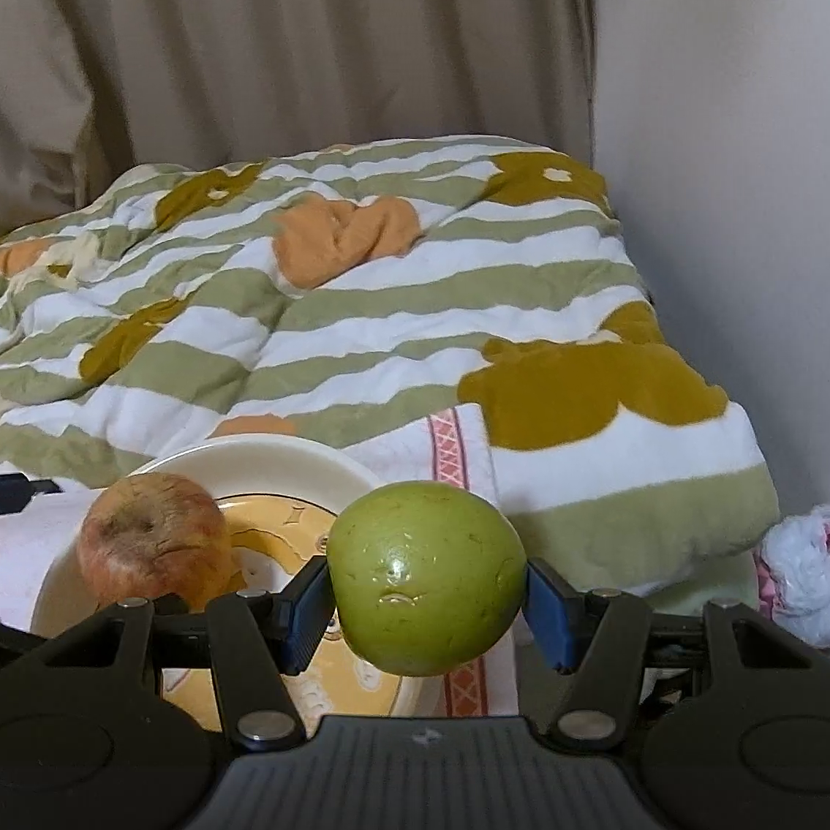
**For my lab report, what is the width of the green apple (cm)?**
Probably around 4.7 centimeters.

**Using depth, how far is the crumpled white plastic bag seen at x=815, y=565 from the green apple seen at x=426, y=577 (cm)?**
Roughly 56.5 centimeters.

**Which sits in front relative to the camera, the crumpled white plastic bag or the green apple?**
The green apple is in front.

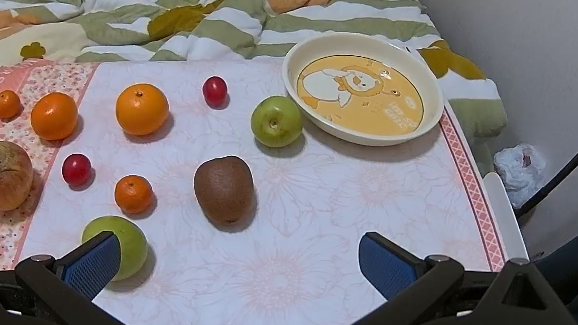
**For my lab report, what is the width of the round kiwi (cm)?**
Probably around 5.2 centimeters.

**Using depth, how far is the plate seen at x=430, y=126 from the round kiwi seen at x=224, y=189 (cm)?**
Roughly 23.3 centimeters.

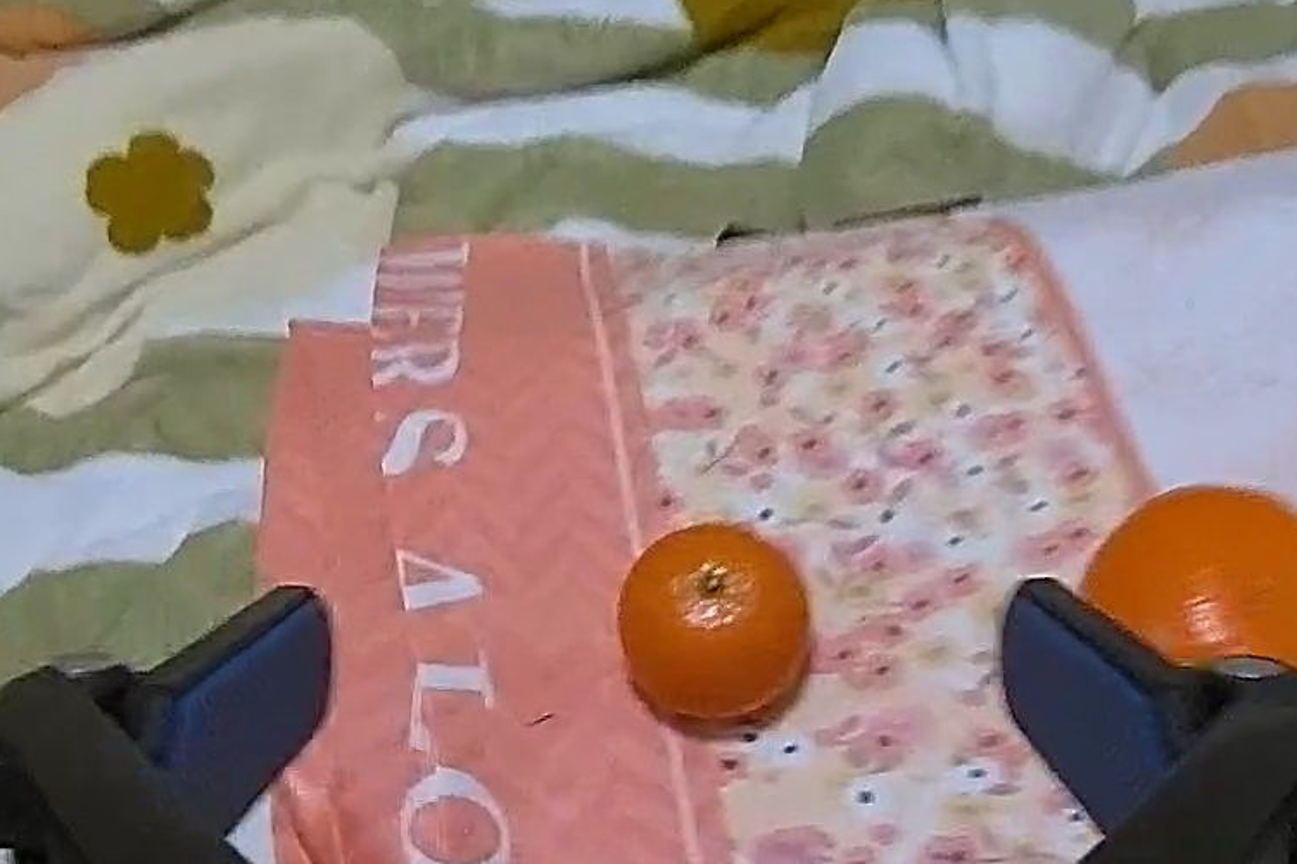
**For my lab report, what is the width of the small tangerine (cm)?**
Probably around 3.7 centimeters.

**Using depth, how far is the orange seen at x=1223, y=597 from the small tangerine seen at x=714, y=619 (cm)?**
Roughly 9.3 centimeters.

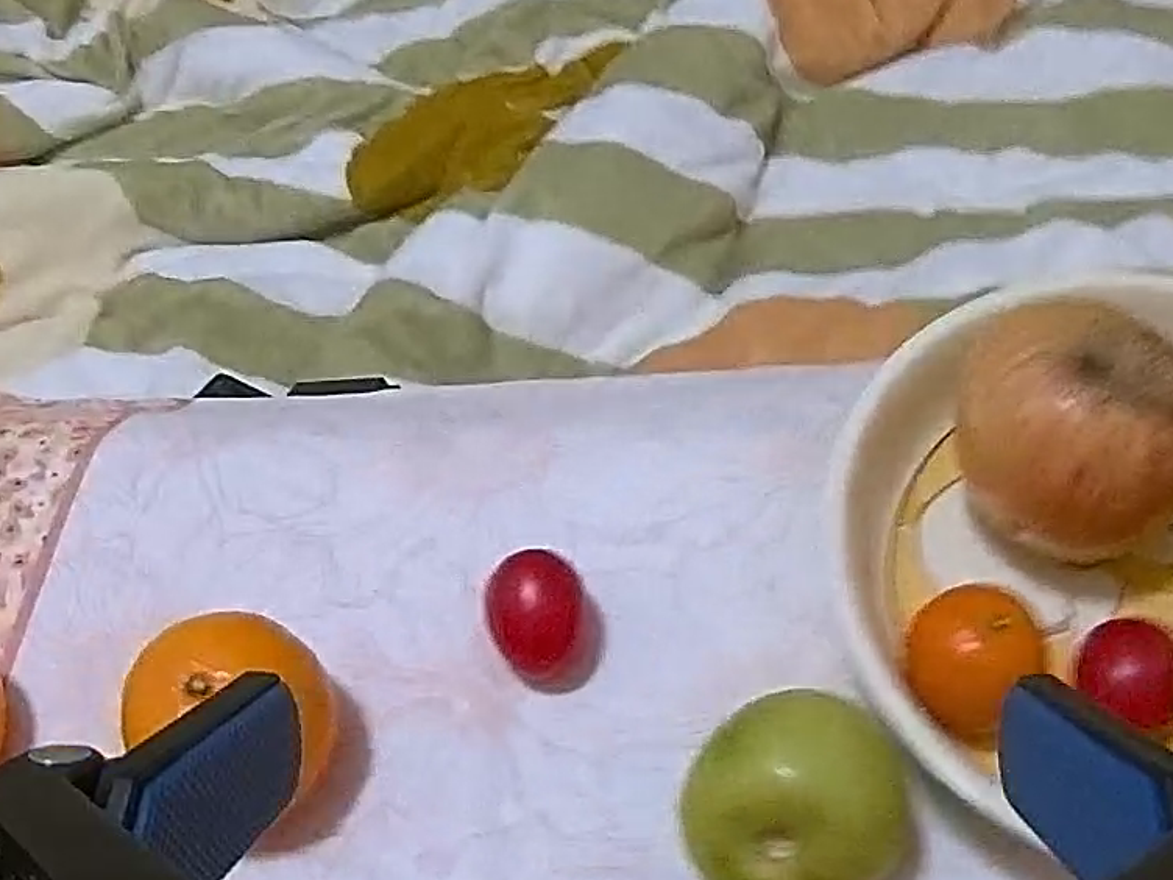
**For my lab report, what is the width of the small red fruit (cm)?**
Probably around 2.6 centimeters.

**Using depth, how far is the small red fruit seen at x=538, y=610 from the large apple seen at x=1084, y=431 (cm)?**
Roughly 14.9 centimeters.

